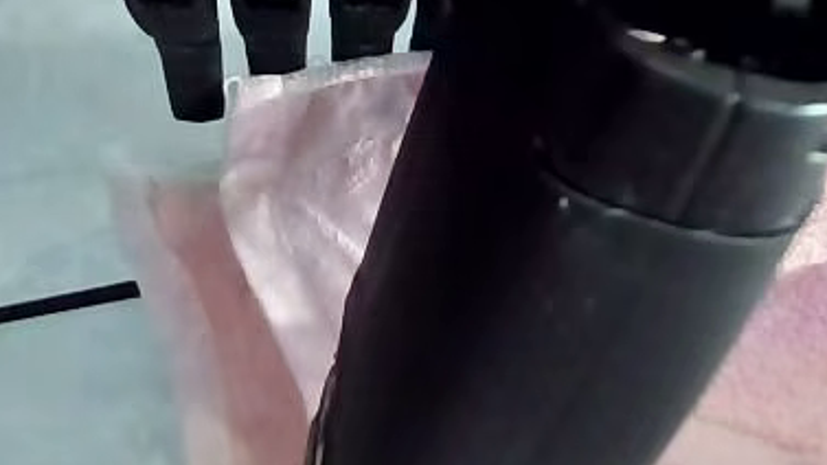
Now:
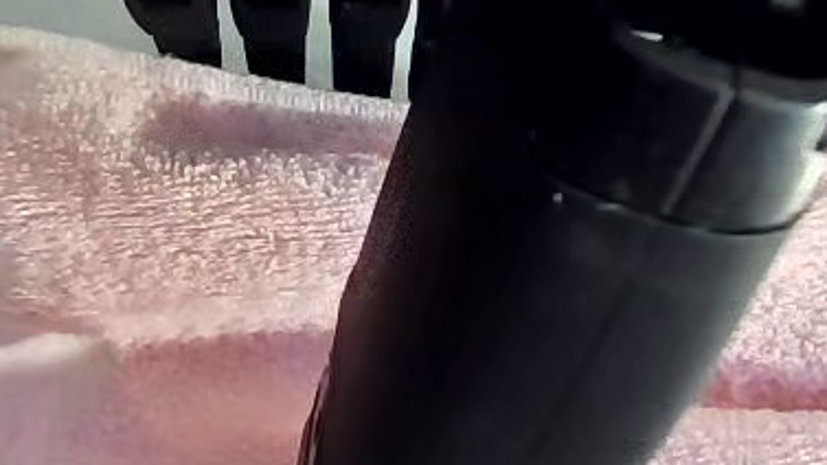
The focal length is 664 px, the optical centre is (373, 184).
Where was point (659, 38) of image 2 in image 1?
on the gripper
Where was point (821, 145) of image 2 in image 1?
on the gripper
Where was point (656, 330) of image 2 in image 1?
on the gripper
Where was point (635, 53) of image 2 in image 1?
on the gripper
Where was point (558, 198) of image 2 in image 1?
on the gripper
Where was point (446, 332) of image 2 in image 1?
on the gripper
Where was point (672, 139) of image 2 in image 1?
on the gripper
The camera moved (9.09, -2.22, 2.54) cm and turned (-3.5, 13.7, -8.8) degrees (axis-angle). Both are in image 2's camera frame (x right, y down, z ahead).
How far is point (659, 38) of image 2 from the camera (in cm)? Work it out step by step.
Match in image 1: it moves with the camera, so can't triangulate
Depth ≈ 4.4 cm
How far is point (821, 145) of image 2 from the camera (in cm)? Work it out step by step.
Match in image 1: it moves with the camera, so can't triangulate
Depth ≈ 4.2 cm
